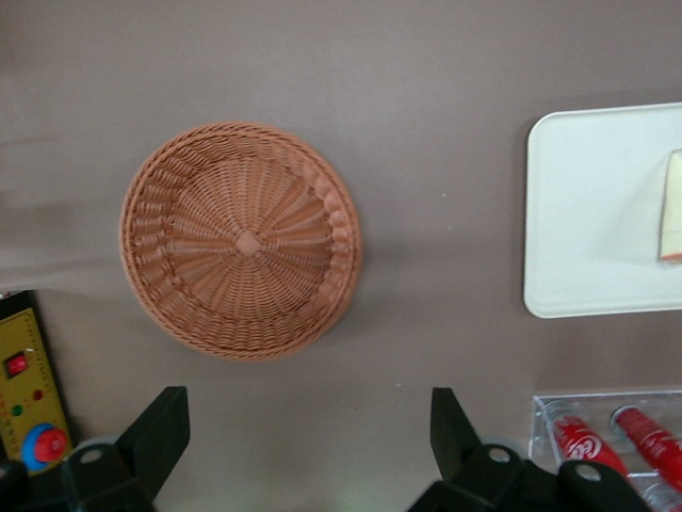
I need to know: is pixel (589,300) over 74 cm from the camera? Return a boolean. False
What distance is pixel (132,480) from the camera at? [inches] 3.5 in.
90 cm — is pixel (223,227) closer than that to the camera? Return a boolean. True
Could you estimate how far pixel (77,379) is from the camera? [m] 0.605 m.
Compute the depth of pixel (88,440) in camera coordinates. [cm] 62.9 cm.
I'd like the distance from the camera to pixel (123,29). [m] 0.496 m.
